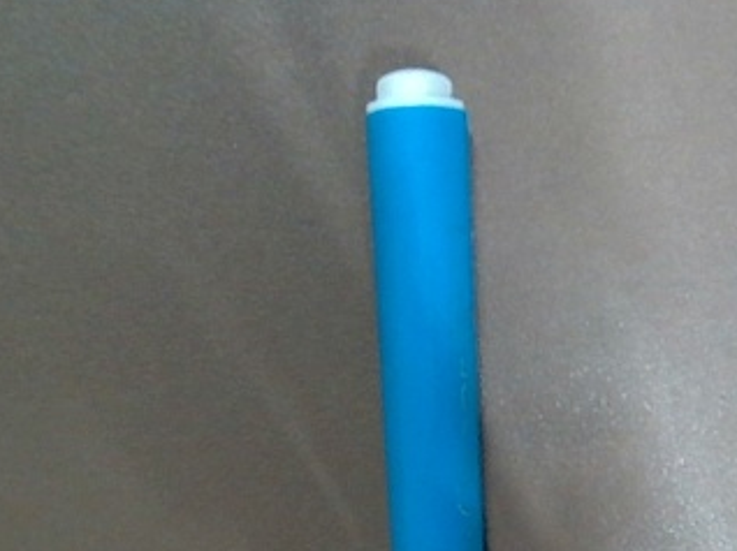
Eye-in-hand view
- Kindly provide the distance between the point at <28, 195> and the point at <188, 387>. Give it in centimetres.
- 3.9 centimetres.
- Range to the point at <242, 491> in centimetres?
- 15.2 centimetres.
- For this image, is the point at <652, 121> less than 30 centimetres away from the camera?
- Yep.
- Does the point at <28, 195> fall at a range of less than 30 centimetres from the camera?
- Yep.
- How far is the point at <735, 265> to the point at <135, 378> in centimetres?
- 10.1 centimetres.
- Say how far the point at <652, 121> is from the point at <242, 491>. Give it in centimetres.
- 9.1 centimetres.
